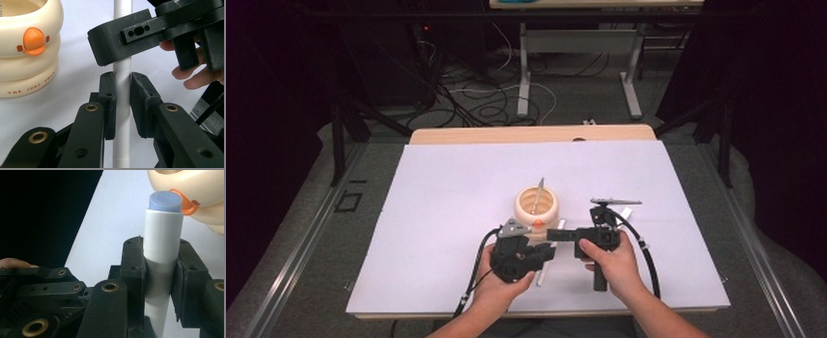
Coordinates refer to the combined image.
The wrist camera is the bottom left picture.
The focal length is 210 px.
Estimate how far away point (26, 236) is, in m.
0.994
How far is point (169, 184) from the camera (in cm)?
13.2
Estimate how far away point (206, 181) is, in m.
0.113
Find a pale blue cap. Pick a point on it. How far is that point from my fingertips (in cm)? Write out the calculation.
Where the fingertips would meet: pixel (153, 258), depth ≈ 11.2 cm
Pale blue cap: pixel (164, 203), depth ≈ 7.9 cm
Ahead = object depth − fingertip depth = 7.9 − 11.2 = -3.3 cm
Right of the fingertips ≈ 0.2 cm
Down from the fingertips ≈ -2.3 cm
Total distance = √(ahead² + right² + down²) = √((-3.3)² + 0.2² + (-2.3)²) = 4.0 cm
